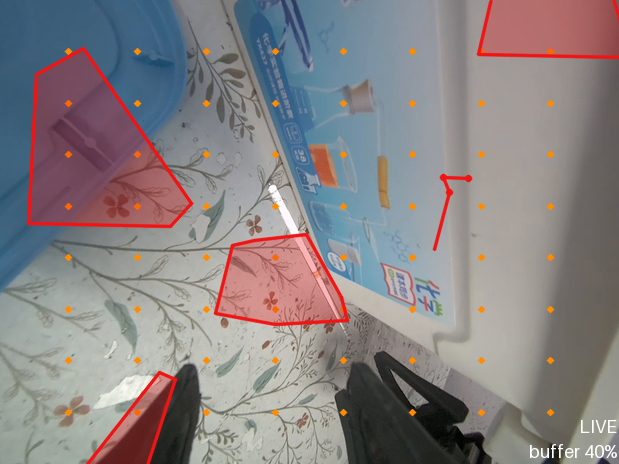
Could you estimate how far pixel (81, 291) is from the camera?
4.6 inches
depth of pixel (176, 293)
6.0 inches
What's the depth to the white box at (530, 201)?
3.5 inches
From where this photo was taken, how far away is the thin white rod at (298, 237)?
8.7 inches
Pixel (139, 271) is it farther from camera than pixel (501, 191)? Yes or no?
yes
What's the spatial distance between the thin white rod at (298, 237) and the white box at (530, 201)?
6.1 inches
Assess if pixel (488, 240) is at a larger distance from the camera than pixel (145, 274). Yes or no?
no
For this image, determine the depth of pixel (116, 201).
4.8 inches
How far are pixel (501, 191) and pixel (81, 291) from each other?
7.1 inches
